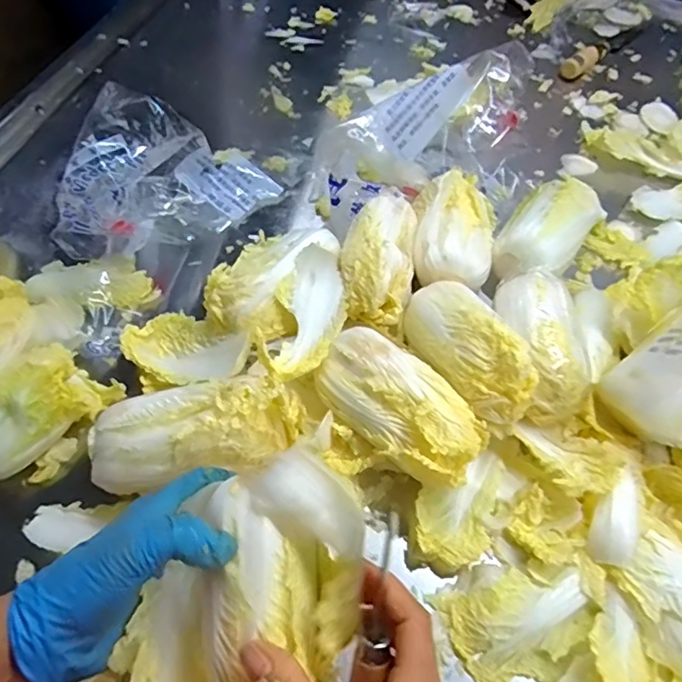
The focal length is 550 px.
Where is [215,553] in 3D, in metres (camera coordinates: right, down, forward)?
(-0.060, 0.101, 0.262)

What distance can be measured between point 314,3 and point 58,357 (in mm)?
632

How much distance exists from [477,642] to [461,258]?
1.000ft

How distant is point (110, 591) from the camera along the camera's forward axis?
0.814 ft

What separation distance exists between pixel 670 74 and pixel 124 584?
2.858ft

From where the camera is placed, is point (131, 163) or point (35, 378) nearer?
point (35, 378)

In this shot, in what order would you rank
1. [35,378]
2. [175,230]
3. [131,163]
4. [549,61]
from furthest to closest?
1. [549,61]
2. [175,230]
3. [131,163]
4. [35,378]

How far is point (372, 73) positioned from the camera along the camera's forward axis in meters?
0.716

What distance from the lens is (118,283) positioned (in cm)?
53.0

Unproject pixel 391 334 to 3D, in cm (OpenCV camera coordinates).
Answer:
(4.5, -0.5, 48.4)

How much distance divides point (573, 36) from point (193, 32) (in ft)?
1.766

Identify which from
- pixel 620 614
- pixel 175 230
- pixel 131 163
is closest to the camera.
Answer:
pixel 620 614

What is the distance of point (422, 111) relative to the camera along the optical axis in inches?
20.90

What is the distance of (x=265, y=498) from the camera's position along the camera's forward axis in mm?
280

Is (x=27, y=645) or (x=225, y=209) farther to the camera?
(x=225, y=209)

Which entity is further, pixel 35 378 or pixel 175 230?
pixel 175 230

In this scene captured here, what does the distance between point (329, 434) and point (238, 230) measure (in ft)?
0.885

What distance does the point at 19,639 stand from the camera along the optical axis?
0.799ft

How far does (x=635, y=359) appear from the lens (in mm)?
435

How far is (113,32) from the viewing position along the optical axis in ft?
2.480

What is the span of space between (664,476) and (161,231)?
0.519 m

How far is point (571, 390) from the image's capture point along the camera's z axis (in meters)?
0.424

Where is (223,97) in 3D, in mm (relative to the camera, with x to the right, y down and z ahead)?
(-151, -312, 703)
